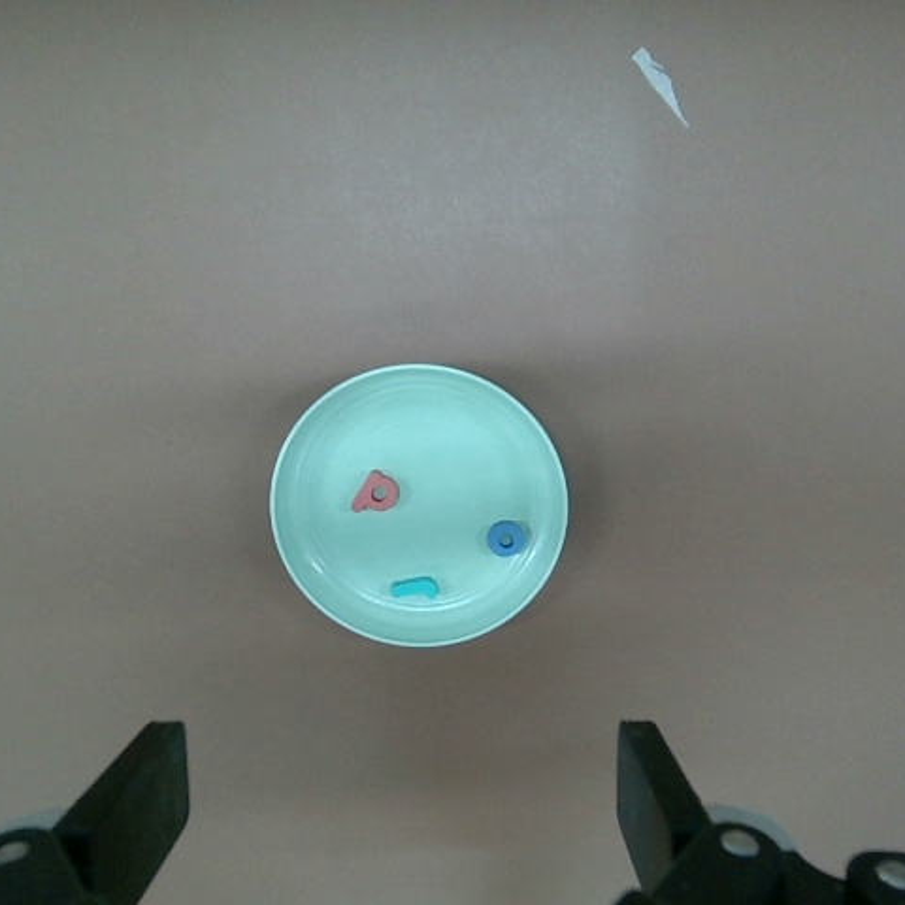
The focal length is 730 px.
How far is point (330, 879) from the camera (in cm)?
59.3
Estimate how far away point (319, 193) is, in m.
0.466
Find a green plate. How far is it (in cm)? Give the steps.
Location: (417, 500)
Edges: (270, 505), (566, 505)
Apparent size = 566 - 270 = 296 px
Real size ≈ 19.9 cm
Depth = focal length × real size / apparent size = 730 × 19.9 / 296 = 49.1 cm
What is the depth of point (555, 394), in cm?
49.6
